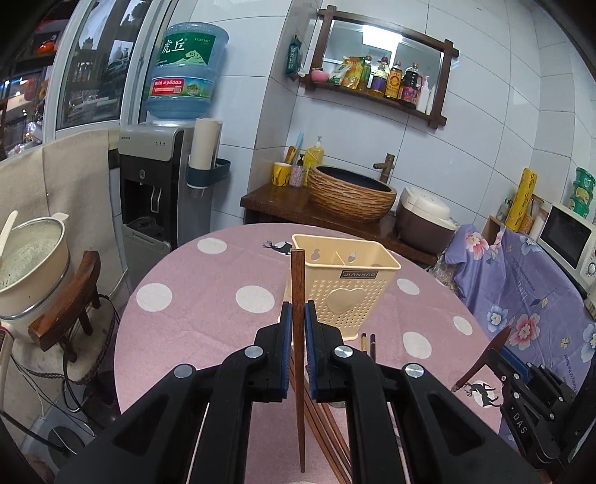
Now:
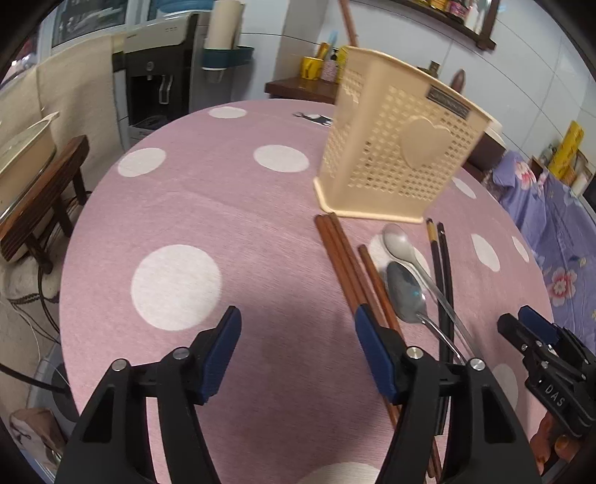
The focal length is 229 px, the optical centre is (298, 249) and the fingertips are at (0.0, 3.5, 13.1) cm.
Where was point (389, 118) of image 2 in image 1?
[316, 295]
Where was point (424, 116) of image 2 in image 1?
[340, 287]
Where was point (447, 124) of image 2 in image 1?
[360, 285]
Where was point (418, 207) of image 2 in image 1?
[351, 330]
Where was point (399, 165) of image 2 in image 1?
[329, 314]
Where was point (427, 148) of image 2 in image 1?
[347, 302]
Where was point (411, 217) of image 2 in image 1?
[347, 336]
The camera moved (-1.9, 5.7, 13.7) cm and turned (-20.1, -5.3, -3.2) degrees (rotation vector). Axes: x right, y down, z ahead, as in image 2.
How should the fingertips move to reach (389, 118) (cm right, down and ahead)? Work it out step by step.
Match in image 1: (316, 295)
Lens distortion: too large to triangulate
Depth ≈ 14.0 cm
Right of the camera ≈ 6.8 cm
Down from the camera ≈ -9.8 cm
Offset = (right, down, depth) - fingertips = (6.8, -9.8, 14.0) - (0.0, 3.5, 13.1) = (6.8, -13.3, 0.9) cm
Would the fingertips close on that exact spot? no
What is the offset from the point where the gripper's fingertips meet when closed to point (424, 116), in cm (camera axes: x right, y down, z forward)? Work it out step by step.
Match in image 1: (340, 287)
Lens distortion: too large to triangulate
Depth ≈ 13.7 cm
Right of the camera ≈ 9.9 cm
Down from the camera ≈ -10.5 cm
Offset = (right, down, depth) - fingertips = (9.9, -10.5, 13.7) - (0.0, 3.5, 13.1) = (9.9, -14.0, 0.6) cm
Would the fingertips close on that exact spot? no
